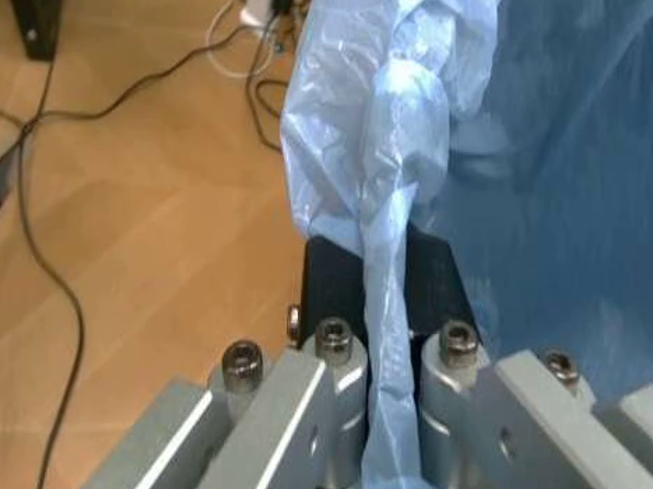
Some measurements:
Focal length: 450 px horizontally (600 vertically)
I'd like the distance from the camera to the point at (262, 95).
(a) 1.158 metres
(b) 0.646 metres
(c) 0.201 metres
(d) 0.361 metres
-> (a) 1.158 metres
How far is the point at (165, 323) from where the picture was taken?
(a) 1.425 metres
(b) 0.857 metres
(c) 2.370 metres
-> (b) 0.857 metres
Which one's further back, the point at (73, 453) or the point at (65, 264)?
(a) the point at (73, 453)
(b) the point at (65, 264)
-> (b) the point at (65, 264)
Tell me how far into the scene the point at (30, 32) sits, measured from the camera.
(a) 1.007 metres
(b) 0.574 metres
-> (a) 1.007 metres
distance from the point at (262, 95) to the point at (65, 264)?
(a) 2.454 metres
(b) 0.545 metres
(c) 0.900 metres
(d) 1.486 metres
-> (b) 0.545 metres
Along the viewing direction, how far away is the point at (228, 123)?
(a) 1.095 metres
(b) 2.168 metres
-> (a) 1.095 metres
